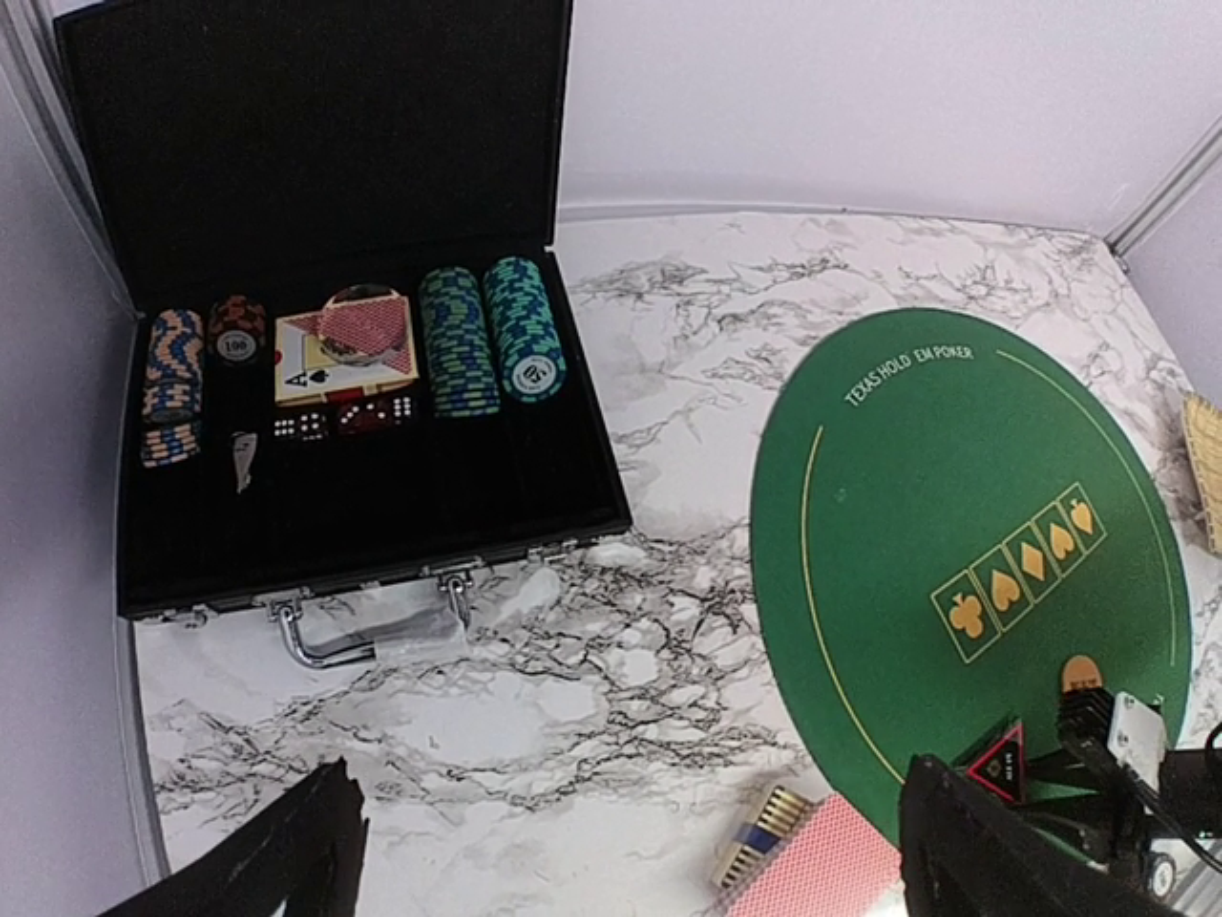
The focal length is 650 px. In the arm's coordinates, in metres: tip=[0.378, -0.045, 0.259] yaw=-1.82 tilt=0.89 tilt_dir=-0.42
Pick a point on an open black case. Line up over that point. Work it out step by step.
Open black case: pixel (361, 518)
Spot straight below the gripper: (536, 772)
Offset right in the image ≈ -0.104 m
Offset up in the image ≈ 0.132 m
Image right, in the arm's axes = (cos(yaw), sin(yaw)) = (cos(-1.82), sin(-1.82)) = (-0.247, -0.969)
Image up, in the arm's axes = (-sin(yaw), cos(yaw)) = (0.969, -0.247)
Move = offset right × image right + offset up × image up = -0.104 × (-0.247, -0.969) + 0.132 × (0.969, -0.247) = (0.154, 0.068) m
Target = tip + move = (0.378, -0.045) + (0.154, 0.068) = (0.532, 0.023) m
Length of the move = √(0.154² + 0.068²) = 0.168 m
Lined up to begin with (within 0.02 m)? 0.168 ≥ 0.02, so no
